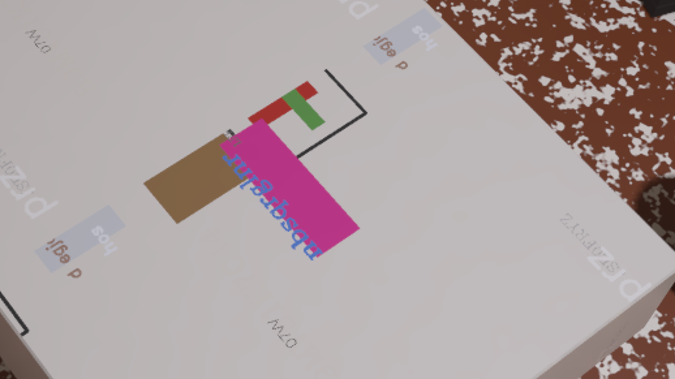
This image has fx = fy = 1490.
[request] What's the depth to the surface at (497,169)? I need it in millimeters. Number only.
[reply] 506
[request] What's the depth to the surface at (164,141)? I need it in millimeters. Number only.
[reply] 498
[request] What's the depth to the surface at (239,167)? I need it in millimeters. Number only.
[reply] 496
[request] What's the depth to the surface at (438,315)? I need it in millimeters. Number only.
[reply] 477
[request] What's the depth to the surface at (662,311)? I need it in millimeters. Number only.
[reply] 544
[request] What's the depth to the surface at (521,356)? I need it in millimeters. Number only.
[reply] 473
